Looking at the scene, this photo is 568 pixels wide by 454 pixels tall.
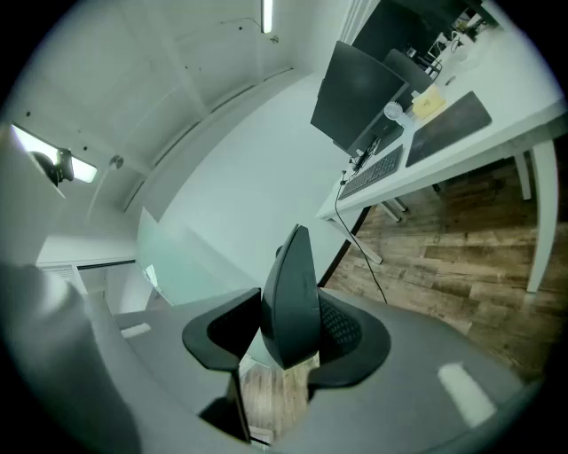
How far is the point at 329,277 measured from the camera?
1669mm

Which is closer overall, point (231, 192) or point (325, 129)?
point (325, 129)

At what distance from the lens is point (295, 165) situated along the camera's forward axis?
185.9cm

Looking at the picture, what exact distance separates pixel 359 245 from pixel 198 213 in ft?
6.647

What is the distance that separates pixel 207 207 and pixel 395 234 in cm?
228.9

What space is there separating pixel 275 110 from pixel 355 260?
9.105ft

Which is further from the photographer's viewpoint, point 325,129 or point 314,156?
point 314,156

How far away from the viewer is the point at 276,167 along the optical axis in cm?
185.5

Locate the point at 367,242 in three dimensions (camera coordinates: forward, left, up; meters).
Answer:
(1.402, -0.964, -0.209)

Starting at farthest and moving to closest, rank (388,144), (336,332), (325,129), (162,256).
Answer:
(162,256) > (325,129) > (388,144) > (336,332)

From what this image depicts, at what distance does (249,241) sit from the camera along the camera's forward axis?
1.696 metres

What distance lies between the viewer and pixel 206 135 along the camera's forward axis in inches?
75.97

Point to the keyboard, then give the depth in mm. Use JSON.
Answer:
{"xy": [373, 169], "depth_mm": 466}

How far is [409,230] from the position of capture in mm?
923

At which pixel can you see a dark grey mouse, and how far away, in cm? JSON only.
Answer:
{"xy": [293, 285], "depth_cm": 9.4}

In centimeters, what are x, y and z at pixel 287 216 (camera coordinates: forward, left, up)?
(176.9, -4.2, 10.3)

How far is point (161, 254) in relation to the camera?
1.611 m

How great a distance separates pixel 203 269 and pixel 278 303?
1968 millimetres

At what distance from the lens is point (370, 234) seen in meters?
1.440
